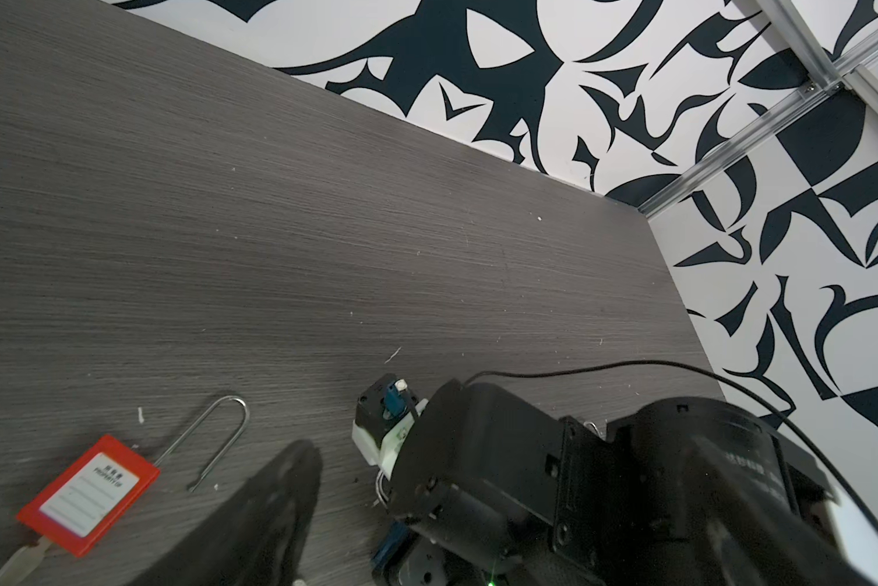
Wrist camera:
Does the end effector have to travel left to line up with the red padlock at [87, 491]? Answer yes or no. Yes
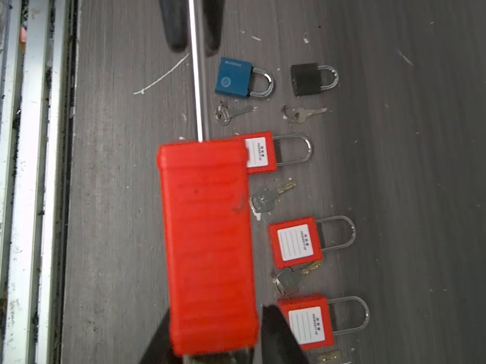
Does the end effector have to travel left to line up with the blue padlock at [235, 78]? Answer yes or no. No
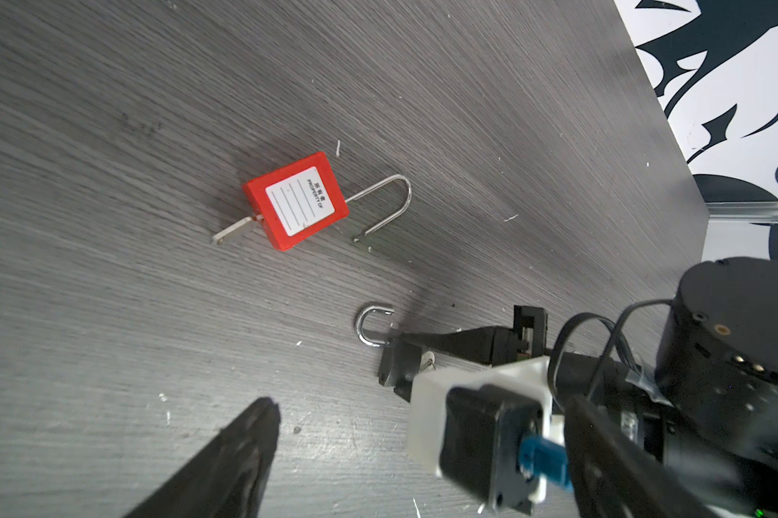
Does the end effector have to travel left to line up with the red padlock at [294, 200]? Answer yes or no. Yes
